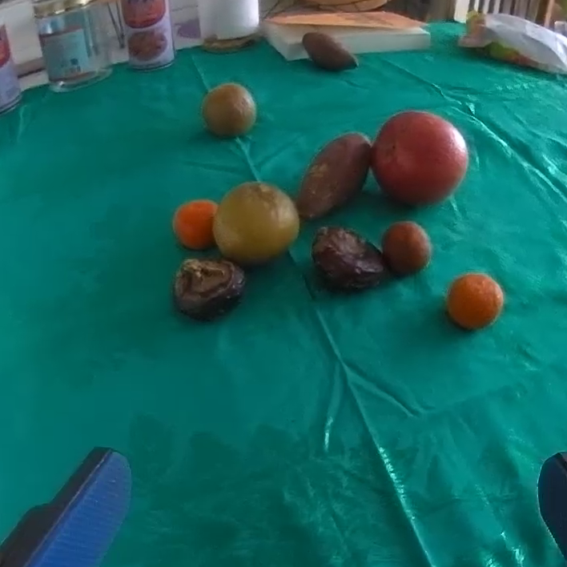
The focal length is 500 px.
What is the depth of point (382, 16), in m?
0.632
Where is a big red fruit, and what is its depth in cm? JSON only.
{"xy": [419, 157], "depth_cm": 30.9}
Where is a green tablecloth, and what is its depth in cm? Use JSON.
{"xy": [419, 384], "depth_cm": 24.8}
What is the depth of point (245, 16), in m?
0.564
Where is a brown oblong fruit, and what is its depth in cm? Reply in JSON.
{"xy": [335, 175], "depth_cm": 32.3}
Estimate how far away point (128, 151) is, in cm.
40.3
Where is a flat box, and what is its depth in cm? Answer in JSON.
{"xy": [351, 38], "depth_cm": 56.9}
